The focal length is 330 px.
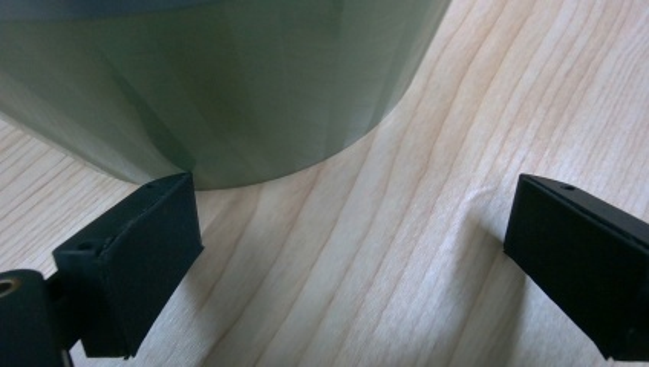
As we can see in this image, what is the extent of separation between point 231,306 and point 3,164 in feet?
0.299

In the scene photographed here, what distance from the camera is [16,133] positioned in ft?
0.372

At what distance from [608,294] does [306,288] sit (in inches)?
2.60

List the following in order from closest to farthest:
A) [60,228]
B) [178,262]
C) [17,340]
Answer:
1. [17,340]
2. [178,262]
3. [60,228]

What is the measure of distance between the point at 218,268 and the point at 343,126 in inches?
2.12

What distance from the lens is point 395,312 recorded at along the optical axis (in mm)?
89

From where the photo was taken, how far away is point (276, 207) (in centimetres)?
10.2

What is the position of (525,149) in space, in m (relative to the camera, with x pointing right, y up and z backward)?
(0.067, 0.012, -0.110)

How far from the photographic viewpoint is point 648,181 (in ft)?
0.347

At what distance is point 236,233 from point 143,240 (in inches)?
1.38

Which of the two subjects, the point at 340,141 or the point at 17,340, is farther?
the point at 340,141

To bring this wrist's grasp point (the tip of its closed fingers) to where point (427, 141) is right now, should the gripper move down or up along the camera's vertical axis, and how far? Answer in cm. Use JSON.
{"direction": "up", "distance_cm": 2.2}

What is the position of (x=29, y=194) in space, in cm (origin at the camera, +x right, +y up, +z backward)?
(-9.3, -0.4, -10.4)

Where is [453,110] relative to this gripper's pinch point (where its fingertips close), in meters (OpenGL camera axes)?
(0.036, 0.033, -0.003)

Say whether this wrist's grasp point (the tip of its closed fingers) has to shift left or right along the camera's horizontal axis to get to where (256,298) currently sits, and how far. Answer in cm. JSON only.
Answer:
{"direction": "left", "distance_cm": 2.8}

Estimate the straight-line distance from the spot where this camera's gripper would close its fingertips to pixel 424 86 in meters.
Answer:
0.052

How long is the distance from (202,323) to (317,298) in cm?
3.1

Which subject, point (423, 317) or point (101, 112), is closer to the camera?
point (101, 112)

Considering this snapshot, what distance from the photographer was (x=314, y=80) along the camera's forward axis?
0.226ft

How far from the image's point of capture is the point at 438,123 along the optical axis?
4.52 inches

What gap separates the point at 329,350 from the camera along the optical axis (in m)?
0.086

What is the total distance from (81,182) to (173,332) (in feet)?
0.189

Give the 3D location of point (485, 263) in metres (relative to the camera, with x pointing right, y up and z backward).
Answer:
(0.046, -0.023, -0.095)

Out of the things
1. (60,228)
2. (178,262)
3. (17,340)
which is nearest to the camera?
(17,340)

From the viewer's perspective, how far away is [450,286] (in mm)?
92

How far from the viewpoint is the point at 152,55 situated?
51 millimetres
